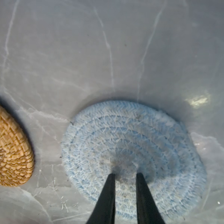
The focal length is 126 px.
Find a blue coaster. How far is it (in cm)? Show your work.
Pixel: (132, 139)
Opposite edges: (69, 124), (201, 197)
Apparent size = √((201 − 69)² + (197 − 124)²) = 151 px
Physical size ≈ 11.4 cm
Distance = focal length × physical size / apparent size = 126 × 11.4 / 151 = 9.5 cm
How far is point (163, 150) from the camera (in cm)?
8.9
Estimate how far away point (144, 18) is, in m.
0.066
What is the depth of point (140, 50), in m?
0.071
